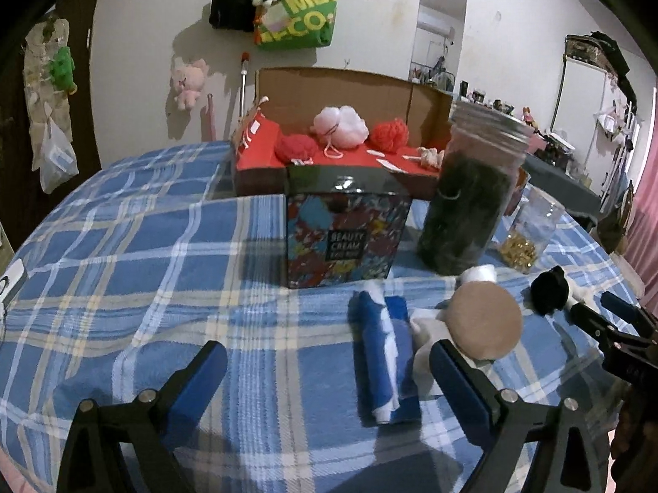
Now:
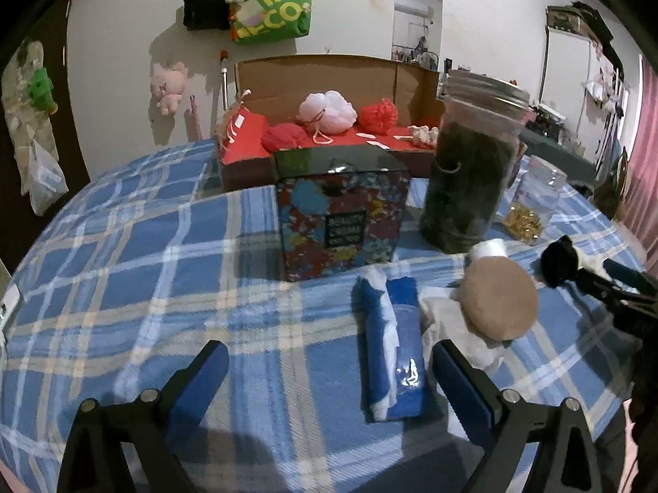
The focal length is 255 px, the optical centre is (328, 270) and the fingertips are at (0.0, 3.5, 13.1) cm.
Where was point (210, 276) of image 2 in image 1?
[215, 275]
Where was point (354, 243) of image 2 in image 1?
[354, 258]
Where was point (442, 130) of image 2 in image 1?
[446, 158]
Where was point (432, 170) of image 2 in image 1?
[434, 194]
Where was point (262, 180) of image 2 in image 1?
[272, 188]
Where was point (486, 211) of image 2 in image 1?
[481, 238]
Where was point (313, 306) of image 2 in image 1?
[310, 312]
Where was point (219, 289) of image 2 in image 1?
[223, 288]
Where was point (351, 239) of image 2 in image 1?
[350, 254]
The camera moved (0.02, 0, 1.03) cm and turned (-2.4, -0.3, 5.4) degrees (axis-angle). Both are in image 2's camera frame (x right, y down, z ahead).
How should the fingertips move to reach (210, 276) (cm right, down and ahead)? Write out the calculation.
Same point in image 1: (215, 275)
Lens distortion: small
With the camera's turn undone = (215, 275) rotated by (2.4, 0.3, -5.4) degrees = (217, 275)
Parallax in x = 217 - 210 = 7 px, too small to triangulate
Depth by eye: about 14.8 cm
Right of the camera: about -7.4 cm
Down from the camera: about 0.3 cm
From the fingertips = (right, down, depth) - fingertips = (-7.4, 0.3, 14.8) - (0.0, 3.5, 13.1) = (-7.4, -3.2, 1.7) cm
Between the fingers? no
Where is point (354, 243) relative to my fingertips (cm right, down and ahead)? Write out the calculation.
Same point in image 1: (354, 258)
Lens distortion: small
With the camera's turn undone = (354, 258) rotated by (2.4, 0.3, -5.4) degrees = (354, 245)
Parallax in y = 245 - 243 = 2 px, too small to triangulate
Depth by eye: about 14.2 cm
Right of the camera = (x - centre x) * depth / focal length = (354 - 328) * 14.2 / 255 = 1.4 cm
Down from the camera = (y - centre y) * depth / focal length = (243 - 270) * 14.2 / 255 = -1.5 cm
From the fingertips = (right, down, depth) - fingertips = (1.4, -1.5, 14.2) - (0.0, 3.5, 13.1) = (1.4, -5.0, 1.1) cm
Between the fingers? no
